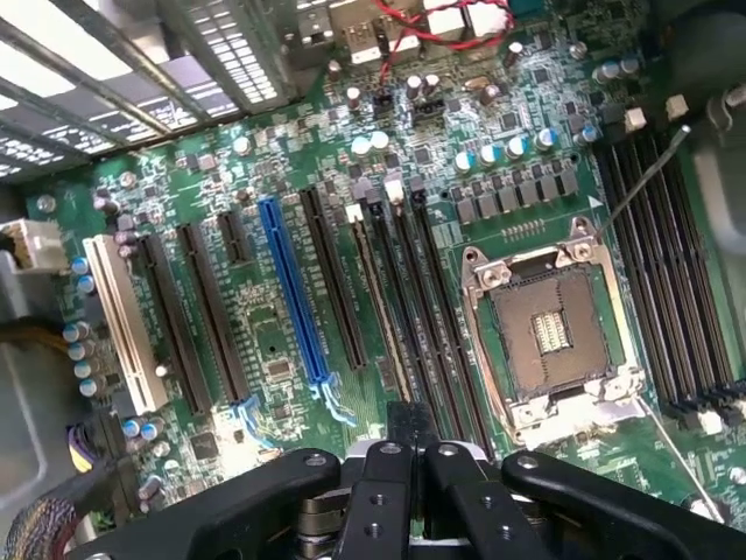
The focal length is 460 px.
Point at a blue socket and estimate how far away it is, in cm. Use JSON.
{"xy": [291, 292], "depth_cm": 21.5}
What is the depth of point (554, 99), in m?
0.22
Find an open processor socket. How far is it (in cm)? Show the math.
Pixel: (553, 322)
Endpoints: (528, 252), (578, 430)
Size in pixels = sqrt((578 - 528)^2 + (430 - 252)^2) = 185 px
Actual size ≈ 8.8 cm
Distance = focal length * actual size / size in pixels = 460 * 8.8 / 185 = 21.9 cm
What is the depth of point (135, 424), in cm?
21.7
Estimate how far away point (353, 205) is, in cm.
20.1
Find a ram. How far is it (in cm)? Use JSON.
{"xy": [381, 306], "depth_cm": 22.1}
